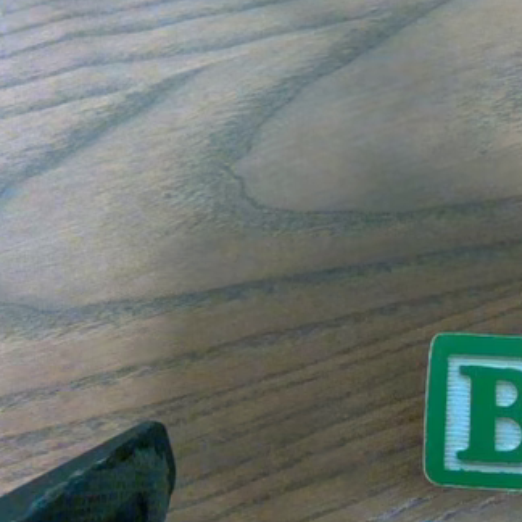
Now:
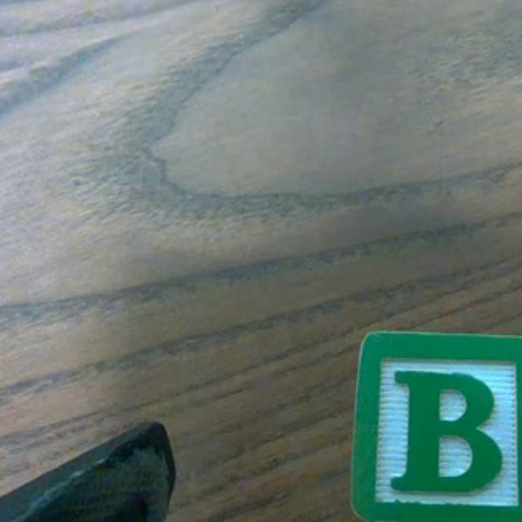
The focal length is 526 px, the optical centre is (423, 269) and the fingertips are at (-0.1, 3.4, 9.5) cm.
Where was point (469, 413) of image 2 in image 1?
[519, 400]
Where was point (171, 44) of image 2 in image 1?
[249, 74]
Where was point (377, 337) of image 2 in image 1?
[444, 337]
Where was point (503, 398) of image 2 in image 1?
out of view
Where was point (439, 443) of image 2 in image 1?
[495, 424]
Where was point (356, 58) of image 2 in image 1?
[411, 92]
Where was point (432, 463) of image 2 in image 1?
[489, 440]
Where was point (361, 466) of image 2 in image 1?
[432, 441]
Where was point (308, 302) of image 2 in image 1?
[370, 305]
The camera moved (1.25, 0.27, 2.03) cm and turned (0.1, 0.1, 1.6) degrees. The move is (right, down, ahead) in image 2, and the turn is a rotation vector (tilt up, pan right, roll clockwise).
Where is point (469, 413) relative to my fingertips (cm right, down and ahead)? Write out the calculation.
Match in image 1: (519, 400)
Lens distortion: small
Corrected for the turn = (519, 400) rotated by (-0.1, -0.1, -1.6) degrees = (522, 398)
Disparity in x = 522 - 469 = 53 px
Pixels from centre = 522 - 423 = 99 px
Depth = (focal length * move right - pixels from centre * move ahead) / disparity = (526 * 1.25 - 99 * 2.03) / 53 = (657.5 - 200.97) / 53 = 456.53 / 53 = 8.6 cm
Right of the camera = (x - centre x) * depth / focal length = (469 - 423) * 8.6 / 526 = 0.8 cm
Down from the camera = (y - centre y) * depth / focal length = (413 - 269) * 8.6 / 526 = 2.4 cm
Offset = (right, down, depth) - fingertips = (0.8, 2.4, 8.6) - (-0.1, 3.4, 9.5) = (0.9, -1.0, -0.9) cm
Between the fingers? maybe
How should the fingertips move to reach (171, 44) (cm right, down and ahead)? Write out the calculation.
Match in image 1: (249, 74)
Lens distortion: small
Corrected for the turn = (249, 74) rotated by (-0.1, -0.1, -1.6) degrees = (243, 80)
Disparity in x = 243 - 171 = 72 px
Pixels from centre = 243 - 423 = -180 px
Depth = (focal length * move right - pixels from centre * move ahead) / disparity = (526 * 1.25 - (-180) * 2.03) / 72 = (657.5 - (-365.4)) / 72 = 1022.9 / 72 = 14.2 cm
Right of the camera ≈ -6.9 cm
Down from the camera ≈ -6.2 cm
Offset = (right, down, depth) - fingertips = (-6.9, -6.2, 14.2) - (-0.1, 3.4, 9.5) = (-6.8, -9.6, 4.7) cm
Between the fingers? no
